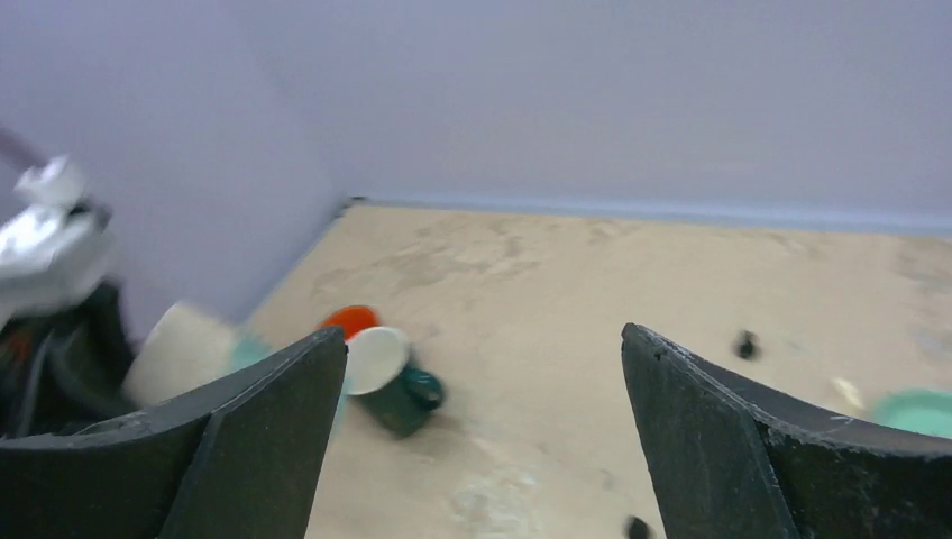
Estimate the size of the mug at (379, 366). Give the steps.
Real size ≈ 12.0 cm
Opposite edges: (351, 338), (428, 416)
Apparent size = √((428 − 351)² + (416 − 338)²) = 110 px
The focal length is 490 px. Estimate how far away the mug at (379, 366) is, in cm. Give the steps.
Distance = focal length × real size ÷ apparent size = 490 × 12.0 ÷ 110 = 53.5 cm
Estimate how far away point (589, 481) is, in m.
0.457
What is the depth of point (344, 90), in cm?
80.6
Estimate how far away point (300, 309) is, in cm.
78.2
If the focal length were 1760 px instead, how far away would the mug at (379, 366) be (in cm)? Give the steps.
Distance = focal length × real size ÷ apparent size = 1760 × 12.0 ÷ 110 = 192.0 cm
